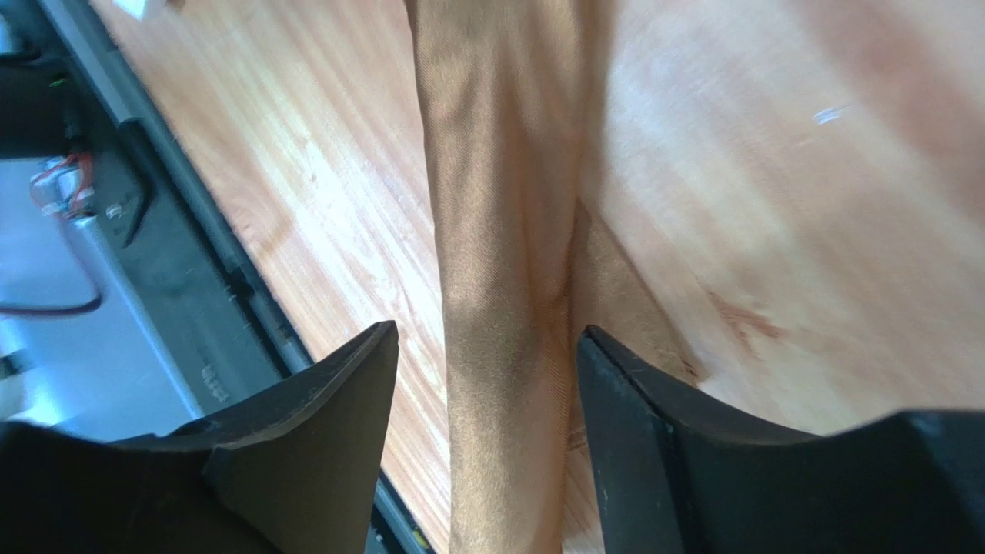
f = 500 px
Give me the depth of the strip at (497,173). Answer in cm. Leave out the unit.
16.6
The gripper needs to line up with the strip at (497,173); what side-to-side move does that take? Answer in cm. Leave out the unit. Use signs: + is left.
-0.4
